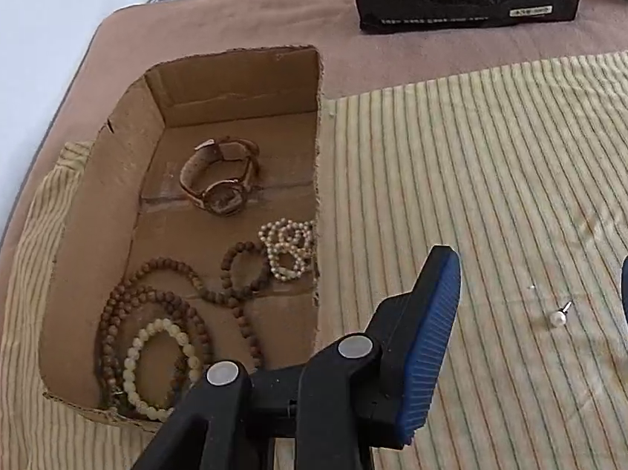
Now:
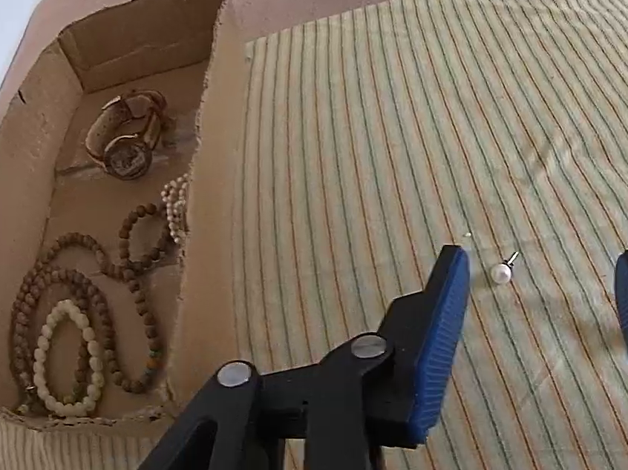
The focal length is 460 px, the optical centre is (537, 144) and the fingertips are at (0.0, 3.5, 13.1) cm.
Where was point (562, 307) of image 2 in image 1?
[603, 346]
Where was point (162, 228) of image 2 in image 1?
[261, 264]
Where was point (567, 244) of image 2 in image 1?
[609, 298]
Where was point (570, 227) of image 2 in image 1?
[611, 284]
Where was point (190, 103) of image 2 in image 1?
[280, 154]
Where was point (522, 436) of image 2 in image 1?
[569, 443]
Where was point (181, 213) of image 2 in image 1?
[282, 253]
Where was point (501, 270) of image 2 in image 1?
[558, 316]
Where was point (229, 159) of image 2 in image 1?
[322, 207]
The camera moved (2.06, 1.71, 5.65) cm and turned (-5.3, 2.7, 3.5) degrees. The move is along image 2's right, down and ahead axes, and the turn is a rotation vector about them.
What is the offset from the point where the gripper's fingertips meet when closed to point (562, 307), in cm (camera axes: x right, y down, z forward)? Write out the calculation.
In image 1: (603, 346)
Lens distortion: too large to triangulate
Depth by eye: about 18.9 cm
Right of the camera: about 1.1 cm
Down from the camera: about 7.0 cm
Offset = (right, down, depth) - fingertips = (1.1, 7.0, 18.9) - (0.0, 3.5, 13.1) = (1.1, 3.5, 5.8) cm
If I closed now, would that point be between the fingertips? no
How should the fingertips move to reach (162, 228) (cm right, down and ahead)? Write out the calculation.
In image 1: (261, 264)
Lens distortion: too large to triangulate
Depth by eye: about 17.4 cm
Right of the camera: about -19.3 cm
Down from the camera: about 4.3 cm
Offset = (right, down, depth) - fingertips = (-19.3, 4.3, 17.4) - (0.0, 3.5, 13.1) = (-19.3, 0.8, 4.3) cm
If I closed now, would that point be between the fingertips? no
